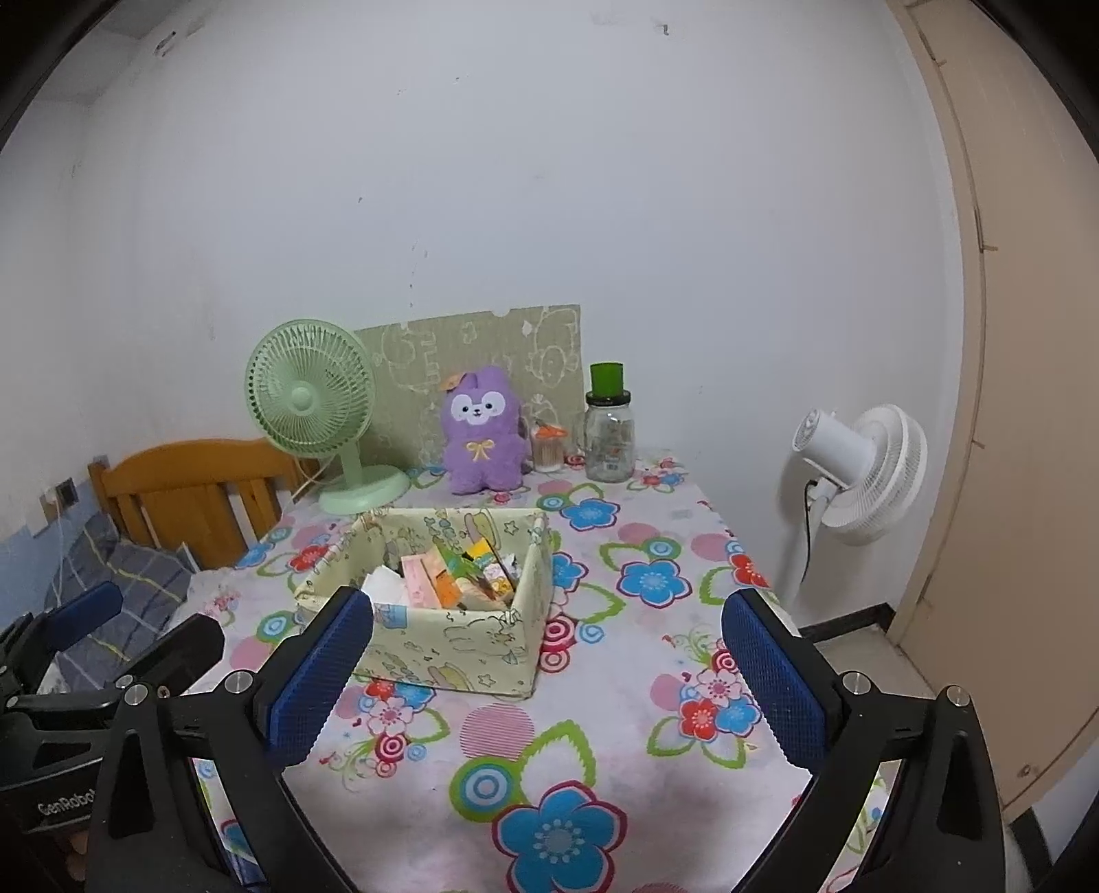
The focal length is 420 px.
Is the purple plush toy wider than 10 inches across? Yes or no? no
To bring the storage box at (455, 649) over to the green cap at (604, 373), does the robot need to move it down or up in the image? up
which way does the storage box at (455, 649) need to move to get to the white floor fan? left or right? right
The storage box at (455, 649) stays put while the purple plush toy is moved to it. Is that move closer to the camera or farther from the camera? closer
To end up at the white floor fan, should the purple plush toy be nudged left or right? right
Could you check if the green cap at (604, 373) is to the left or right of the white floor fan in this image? left
